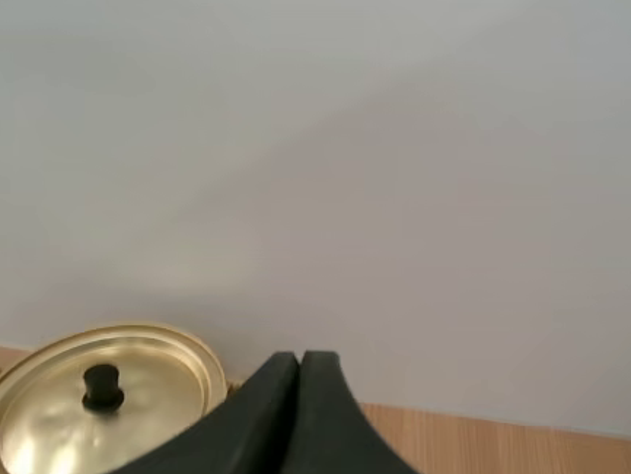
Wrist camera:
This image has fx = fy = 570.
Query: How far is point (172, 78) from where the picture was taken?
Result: 0.391 m.
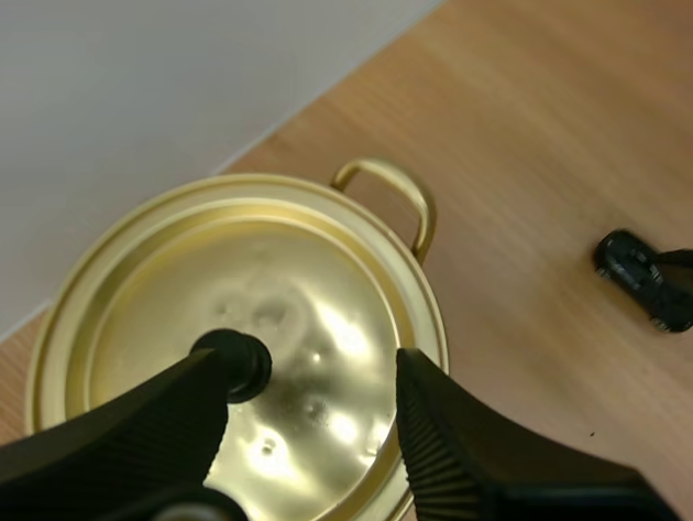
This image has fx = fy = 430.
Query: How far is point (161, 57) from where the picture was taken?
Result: 0.191 m.
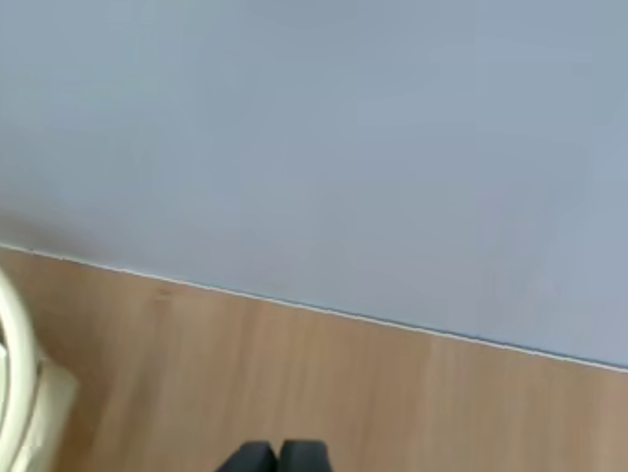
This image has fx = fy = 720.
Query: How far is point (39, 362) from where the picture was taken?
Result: 0.268 m.
